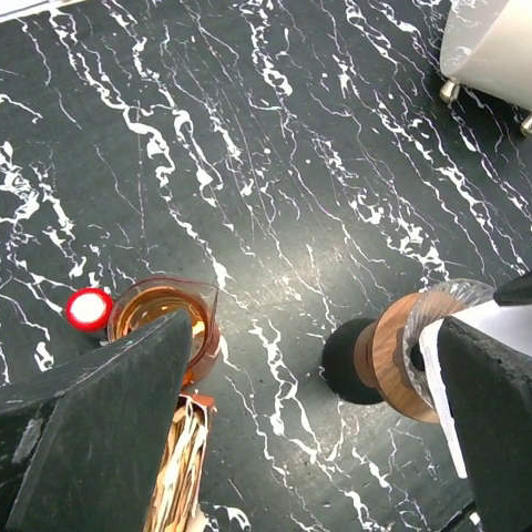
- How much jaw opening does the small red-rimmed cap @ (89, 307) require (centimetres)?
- 3.5 centimeters.
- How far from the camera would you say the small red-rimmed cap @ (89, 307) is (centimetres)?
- 34.0 centimeters.
